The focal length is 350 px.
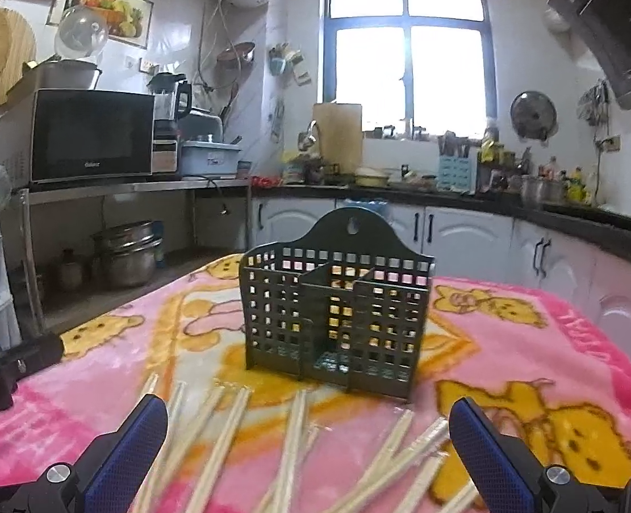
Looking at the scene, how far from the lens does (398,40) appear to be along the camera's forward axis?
1.99m

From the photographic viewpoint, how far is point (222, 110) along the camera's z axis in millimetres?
1881

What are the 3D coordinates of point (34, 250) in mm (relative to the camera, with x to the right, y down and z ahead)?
(-971, -61, 925)

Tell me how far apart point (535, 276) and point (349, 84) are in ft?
5.62

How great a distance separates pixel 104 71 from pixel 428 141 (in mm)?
1750

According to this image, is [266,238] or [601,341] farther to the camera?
[266,238]

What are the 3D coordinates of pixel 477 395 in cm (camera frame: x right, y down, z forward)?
(16.0, 13.1, 29.4)

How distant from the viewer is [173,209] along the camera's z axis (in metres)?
1.68

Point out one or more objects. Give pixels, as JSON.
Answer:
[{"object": "dark green perforated utensil holder", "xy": [337, 317]}]

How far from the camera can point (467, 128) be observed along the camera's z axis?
6.313 ft

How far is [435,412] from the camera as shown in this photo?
0.27 metres

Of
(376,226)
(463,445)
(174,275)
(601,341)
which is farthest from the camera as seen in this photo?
(174,275)

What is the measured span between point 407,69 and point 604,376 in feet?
7.22

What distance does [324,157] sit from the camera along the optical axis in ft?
6.80

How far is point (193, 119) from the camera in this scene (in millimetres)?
1475

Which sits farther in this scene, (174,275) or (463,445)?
(174,275)

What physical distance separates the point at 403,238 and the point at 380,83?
119.7 centimetres

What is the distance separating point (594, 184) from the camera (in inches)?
50.59
